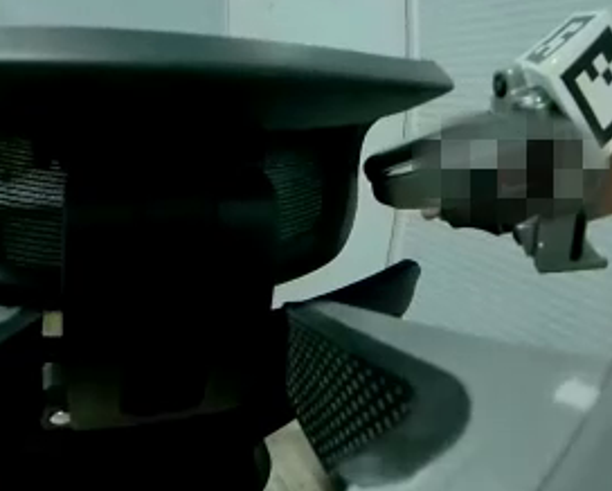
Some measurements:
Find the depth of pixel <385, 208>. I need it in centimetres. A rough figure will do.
Maybe 101 cm.

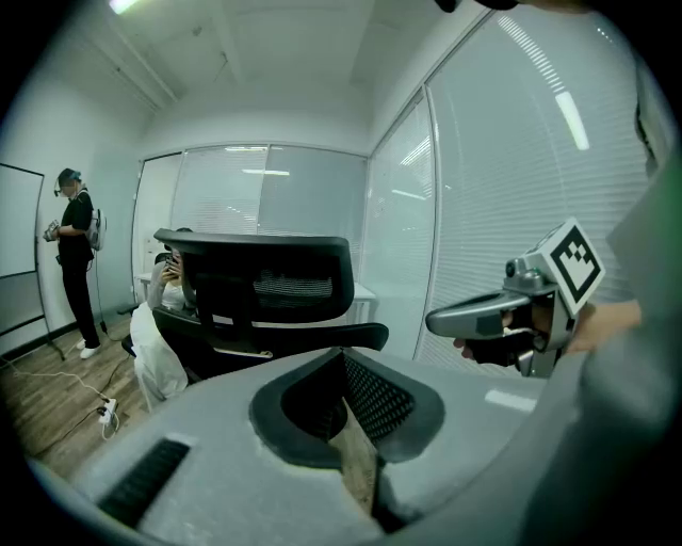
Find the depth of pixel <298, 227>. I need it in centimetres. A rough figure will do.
Maybe 180 cm.

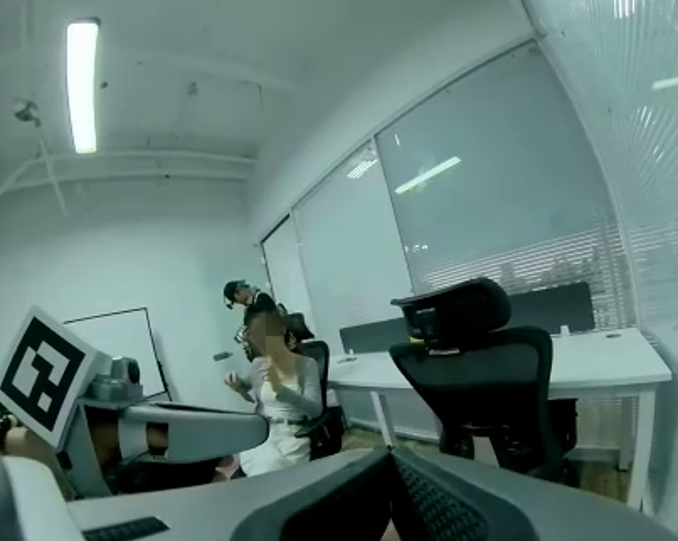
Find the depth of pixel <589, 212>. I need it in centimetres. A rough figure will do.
Maybe 86 cm.

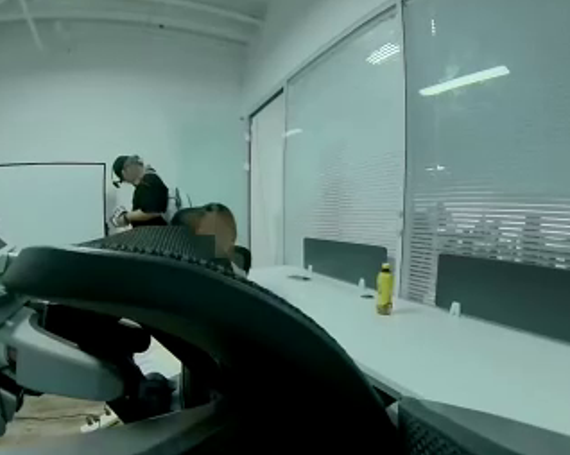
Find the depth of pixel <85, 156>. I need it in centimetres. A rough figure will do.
Maybe 256 cm.

